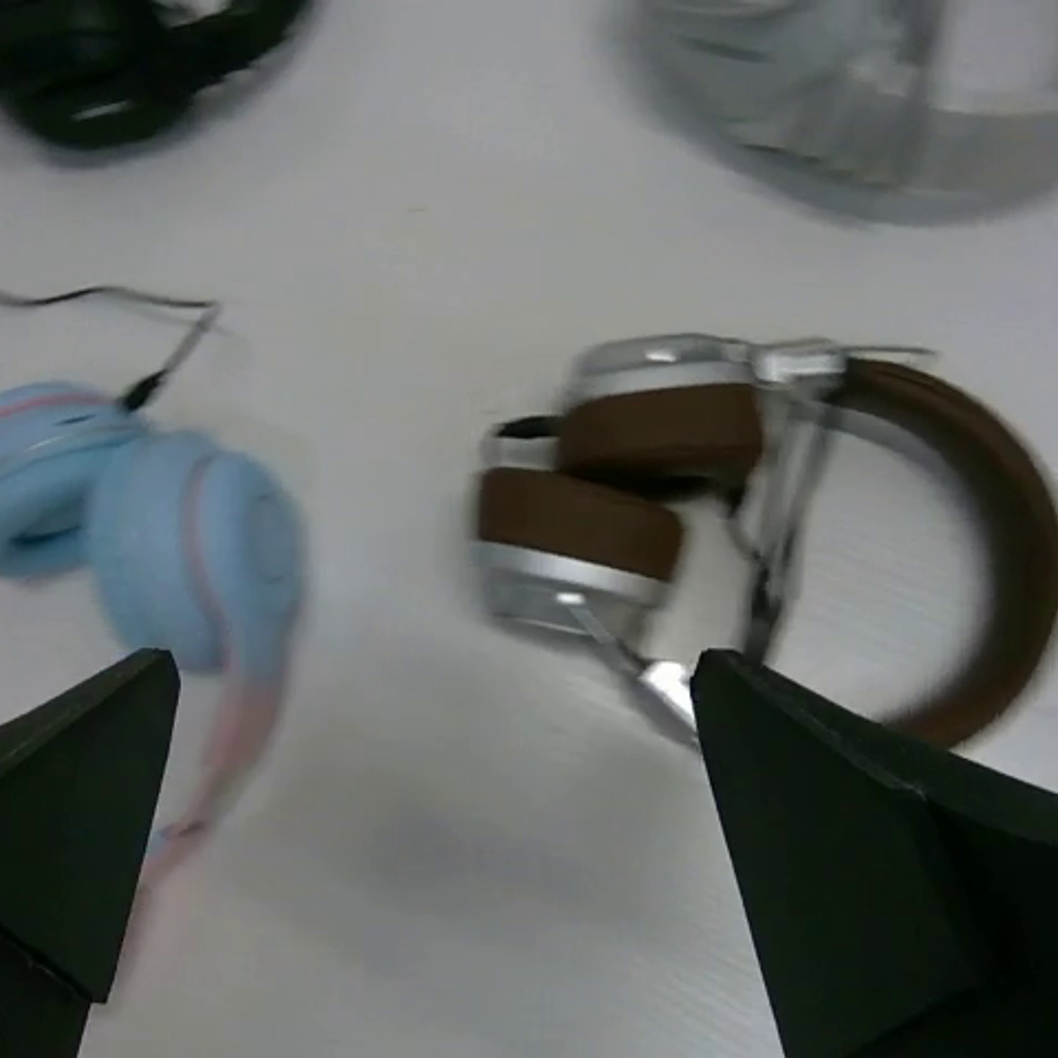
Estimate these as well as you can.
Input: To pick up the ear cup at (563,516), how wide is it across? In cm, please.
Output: Approx. 2.3 centimetres.
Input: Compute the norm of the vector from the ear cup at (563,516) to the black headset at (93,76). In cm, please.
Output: Approx. 29.6 centimetres.
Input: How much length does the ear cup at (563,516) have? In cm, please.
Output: Approx. 6.5 centimetres.
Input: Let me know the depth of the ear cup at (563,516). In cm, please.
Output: Approx. 26.6 centimetres.
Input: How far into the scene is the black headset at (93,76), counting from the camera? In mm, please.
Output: Approx. 377 millimetres.
